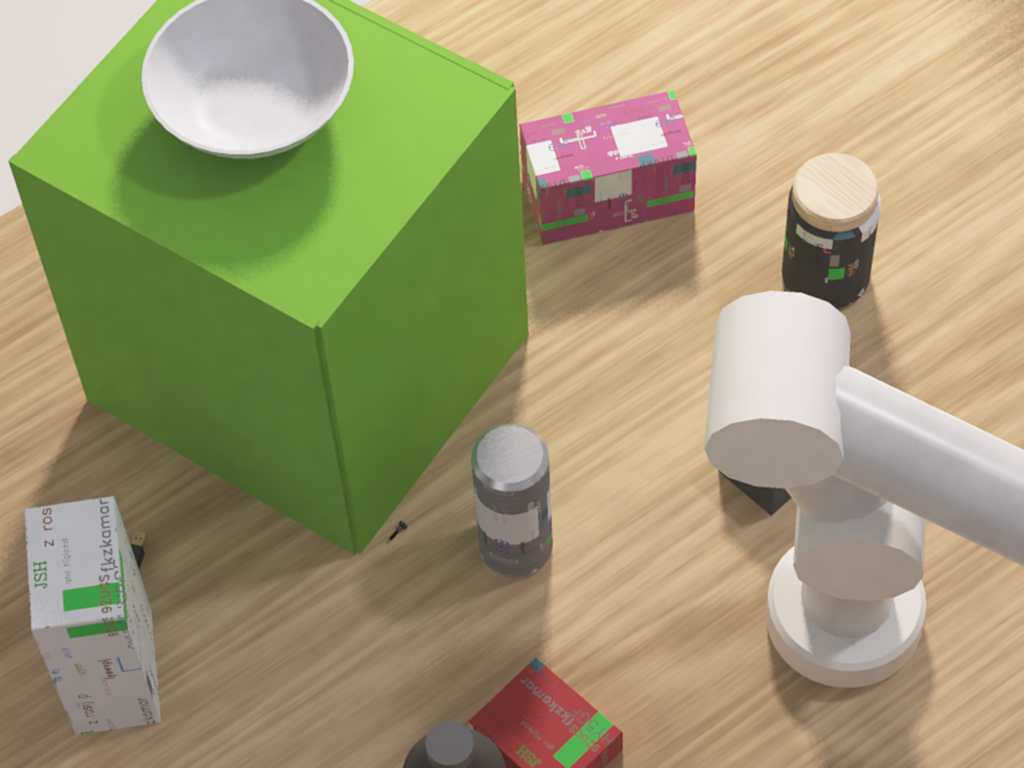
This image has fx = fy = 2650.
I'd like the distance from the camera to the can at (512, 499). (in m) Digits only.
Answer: 1.79
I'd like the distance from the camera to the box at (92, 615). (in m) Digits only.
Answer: 1.71
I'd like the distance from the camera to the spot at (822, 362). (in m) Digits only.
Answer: 1.59
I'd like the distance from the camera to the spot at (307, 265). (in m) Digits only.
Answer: 1.68
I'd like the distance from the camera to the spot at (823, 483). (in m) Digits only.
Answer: 1.65
